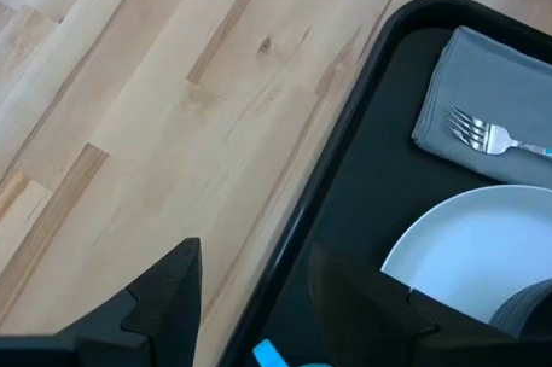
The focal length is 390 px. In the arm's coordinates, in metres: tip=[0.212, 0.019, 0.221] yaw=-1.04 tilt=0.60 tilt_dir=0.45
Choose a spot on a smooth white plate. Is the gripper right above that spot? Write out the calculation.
Smooth white plate: pixel (511, 236)
Spot straight below the gripper: (218, 277)
Gap right in the image ≈ 0.256 m
Gap up in the image ≈ 0.034 m
Image right, in the arm's axes = (cos(yaw), sin(yaw)) = (cos(-1.04), sin(-1.04)) = (0.506, -0.862)
Image up, in the arm's axes = (-sin(yaw), cos(yaw)) = (0.862, 0.506)
Move = gap right × image right + gap up × image up = 0.256 × (0.506, -0.862) + 0.034 × (0.862, 0.506) = (0.159, -0.203) m
Target = tip + move = (0.212, 0.019) + (0.159, -0.203) = (0.371, -0.184) m
Distance to move = √(0.159² + (-0.203)²) = 0.258 m
Lined up (within 0.02 m)? 0.258 ≥ 0.02, so no
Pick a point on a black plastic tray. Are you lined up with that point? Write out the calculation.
Black plastic tray: pixel (379, 181)
Spot straight below the gripper: (218, 277)
Gap right in the image ≈ 0.145 m
Gap up in the image ≈ 0.084 m
Image right, in the arm's axes = (cos(yaw), sin(yaw)) = (cos(-1.04), sin(-1.04)) = (0.506, -0.862)
Image up, in the arm's axes = (-sin(yaw), cos(yaw)) = (0.862, 0.506)
Move = gap right × image right + gap up × image up = 0.145 × (0.506, -0.862) + 0.084 × (0.862, 0.506) = (0.146, -0.082) m
Target = tip + move = (0.212, 0.019) + (0.146, -0.082) = (0.358, -0.063) m
Distance to move = √(0.146² + (-0.082)²) = 0.167 m
Lined up (within 0.02 m)? 0.167 ≥ 0.02, so no
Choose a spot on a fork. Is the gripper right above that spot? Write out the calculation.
Fork: pixel (484, 135)
Spot straight below the gripper: (218, 277)
Gap right in the image ≈ 0.243 m
Gap up in the image ≈ 0.125 m
Image right, in the arm's axes = (cos(yaw), sin(yaw)) = (cos(-1.04), sin(-1.04)) = (0.506, -0.862)
Image up, in the arm's axes = (-sin(yaw), cos(yaw)) = (0.862, 0.506)
Move = gap right × image right + gap up × image up = 0.243 × (0.506, -0.862) + 0.125 × (0.862, 0.506) = (0.231, -0.146) m
Target = tip + move = (0.212, 0.019) + (0.231, -0.146) = (0.443, -0.127) m
Distance to move = √(0.231² + (-0.146)²) = 0.273 m
Lined up (within 0.02 m)? 0.273 ≥ 0.02, so no
